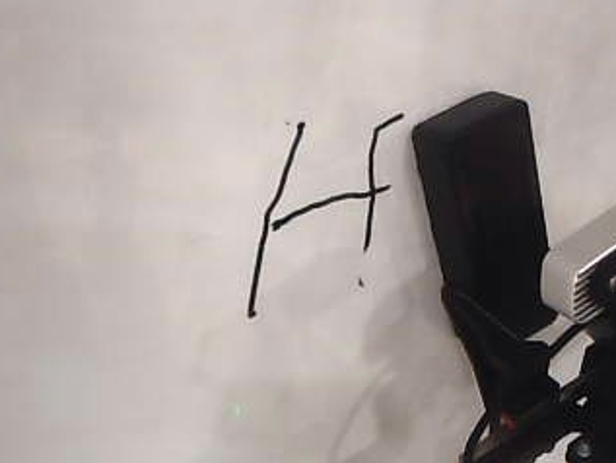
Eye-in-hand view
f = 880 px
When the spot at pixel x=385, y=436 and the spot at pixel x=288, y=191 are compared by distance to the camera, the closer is the spot at pixel x=288, y=191.
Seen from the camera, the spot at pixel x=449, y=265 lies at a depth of 429 mm.
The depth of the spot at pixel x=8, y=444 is 354 mm.
